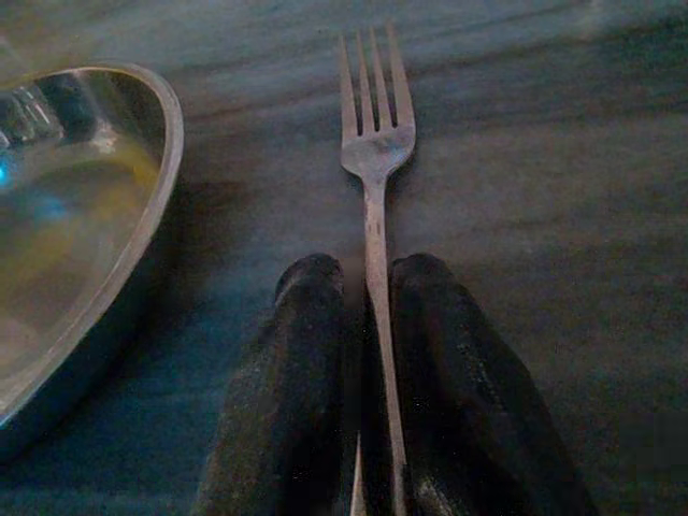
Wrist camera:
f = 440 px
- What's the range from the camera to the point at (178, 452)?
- Maybe 89 mm.
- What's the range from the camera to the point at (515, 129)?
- Maybe 118 mm.
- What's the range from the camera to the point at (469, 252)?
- Maybe 100 mm.
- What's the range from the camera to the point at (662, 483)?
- Maybe 69 mm.
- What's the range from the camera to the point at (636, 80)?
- Maybe 116 mm.
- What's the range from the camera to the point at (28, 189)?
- Maybe 159 mm.
